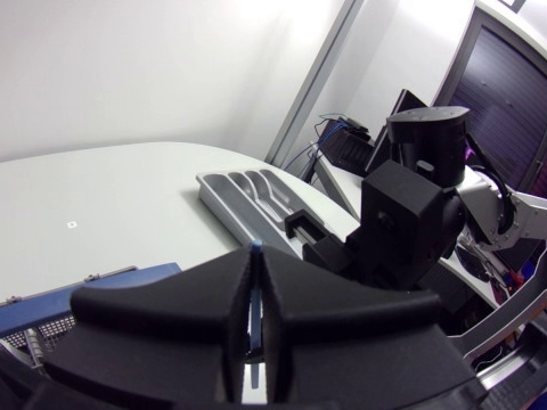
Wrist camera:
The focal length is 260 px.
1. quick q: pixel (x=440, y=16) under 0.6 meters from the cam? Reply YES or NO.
NO.
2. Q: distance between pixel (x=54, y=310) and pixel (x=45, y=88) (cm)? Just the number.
57.3
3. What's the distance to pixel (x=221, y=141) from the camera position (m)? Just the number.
1.067
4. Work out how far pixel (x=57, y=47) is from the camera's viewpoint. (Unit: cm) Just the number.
33.3
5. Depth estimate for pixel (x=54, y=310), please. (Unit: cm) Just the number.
10.6
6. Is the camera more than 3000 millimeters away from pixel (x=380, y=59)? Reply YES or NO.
NO.
